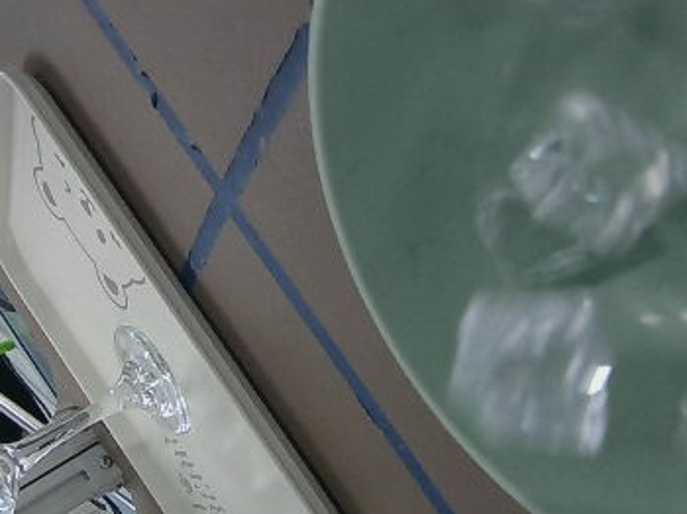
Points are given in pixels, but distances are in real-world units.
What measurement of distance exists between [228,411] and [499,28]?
300mm

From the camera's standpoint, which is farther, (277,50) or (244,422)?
(244,422)

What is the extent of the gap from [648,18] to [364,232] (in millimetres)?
65

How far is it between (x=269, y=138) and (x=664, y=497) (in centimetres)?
17.7

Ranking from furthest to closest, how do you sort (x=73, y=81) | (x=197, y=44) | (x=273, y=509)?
(x=273, y=509), (x=73, y=81), (x=197, y=44)

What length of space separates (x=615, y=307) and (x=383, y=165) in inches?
2.22

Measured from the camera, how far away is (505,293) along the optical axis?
0.639 ft

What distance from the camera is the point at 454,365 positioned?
0.630 feet

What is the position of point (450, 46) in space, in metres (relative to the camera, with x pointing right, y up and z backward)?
(0.020, 0.040, -0.180)

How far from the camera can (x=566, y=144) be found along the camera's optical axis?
19.0cm

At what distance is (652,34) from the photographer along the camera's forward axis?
0.169m

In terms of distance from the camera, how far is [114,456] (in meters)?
0.654

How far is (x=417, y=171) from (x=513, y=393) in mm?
50

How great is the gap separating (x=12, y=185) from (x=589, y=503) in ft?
1.490

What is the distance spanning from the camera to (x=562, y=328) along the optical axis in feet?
0.634

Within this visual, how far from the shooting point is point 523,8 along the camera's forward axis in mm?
176

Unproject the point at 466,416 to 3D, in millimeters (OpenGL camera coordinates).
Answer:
(25, -33, -189)

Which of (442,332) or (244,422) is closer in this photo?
(442,332)

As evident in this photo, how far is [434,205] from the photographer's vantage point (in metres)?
0.193

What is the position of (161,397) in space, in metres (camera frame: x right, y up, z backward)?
(-0.101, -0.078, -0.499)

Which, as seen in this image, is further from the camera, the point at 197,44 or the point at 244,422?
the point at 244,422

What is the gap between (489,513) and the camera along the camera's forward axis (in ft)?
1.000

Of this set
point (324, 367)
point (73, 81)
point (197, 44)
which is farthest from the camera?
point (73, 81)
